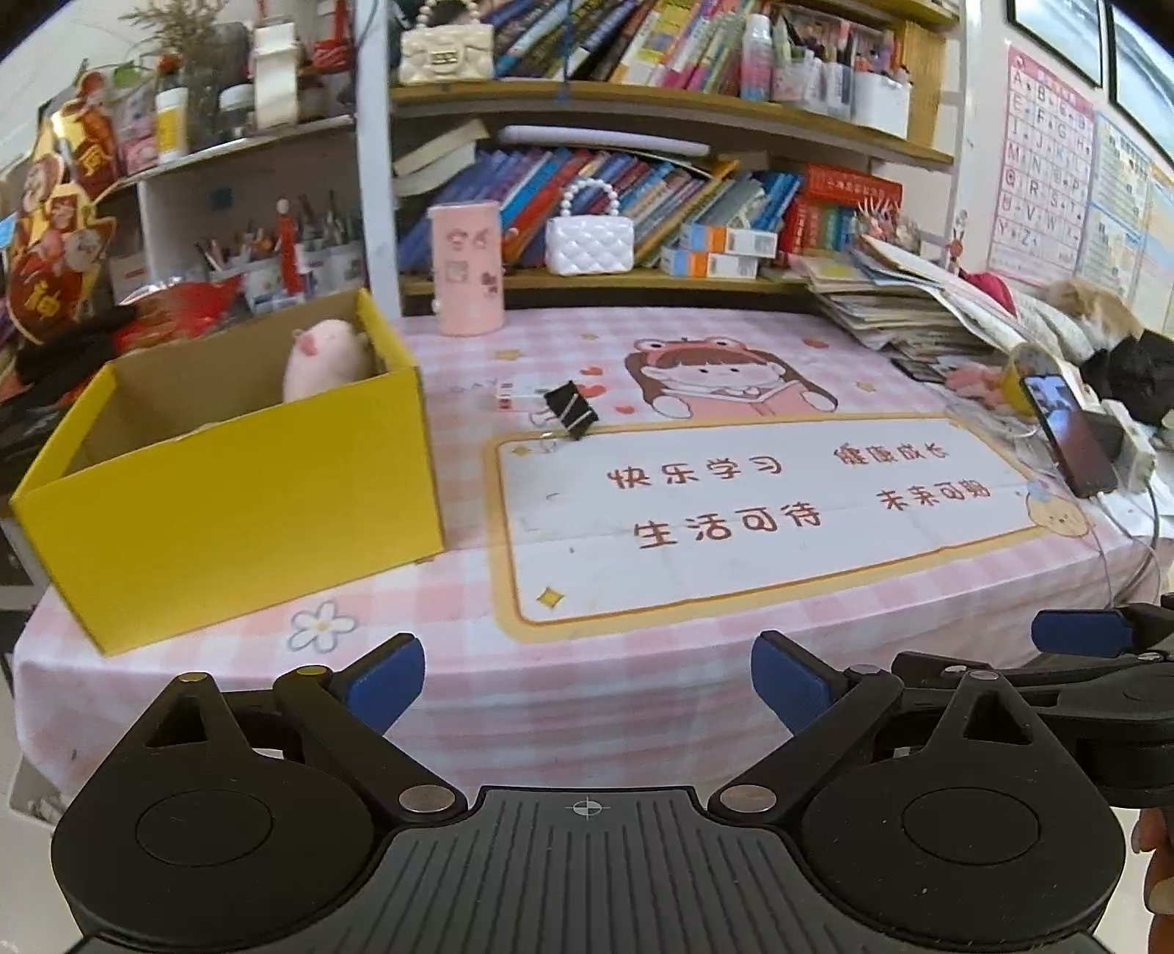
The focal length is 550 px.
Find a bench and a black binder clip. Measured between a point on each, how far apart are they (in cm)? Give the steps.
Bench: pixel (734, 588), depth ≈ 30.5 cm
Black binder clip: pixel (571, 412), depth ≈ 41.8 cm
Offset across the image ≈ 15.4 cm
Depth offset = 41.8 - 30.5 = 11.3 cm
Total distance = √(offset across the image² + depth offset²) = √(15.4² + 11.3²) = 19.1 cm
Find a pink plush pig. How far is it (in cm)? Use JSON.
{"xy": [323, 360], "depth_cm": 34.1}
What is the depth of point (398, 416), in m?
0.26
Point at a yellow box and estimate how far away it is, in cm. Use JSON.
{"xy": [235, 507], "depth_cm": 23.4}
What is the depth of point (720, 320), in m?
0.73
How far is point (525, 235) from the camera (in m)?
0.73
